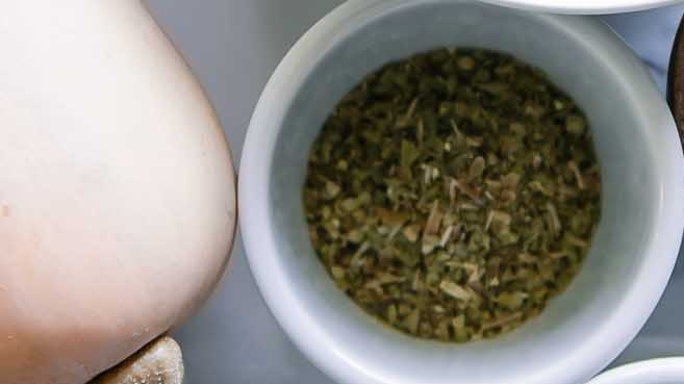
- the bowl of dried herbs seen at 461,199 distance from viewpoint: 49 centimetres.
